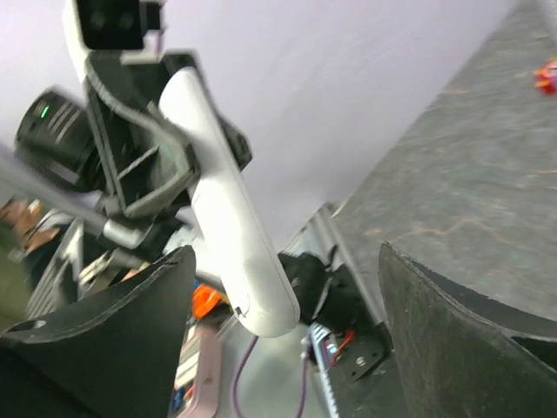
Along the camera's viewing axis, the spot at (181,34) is 0.641 metres out.
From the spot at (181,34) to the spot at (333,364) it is 0.583 metres.
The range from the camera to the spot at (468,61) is 0.653 metres.
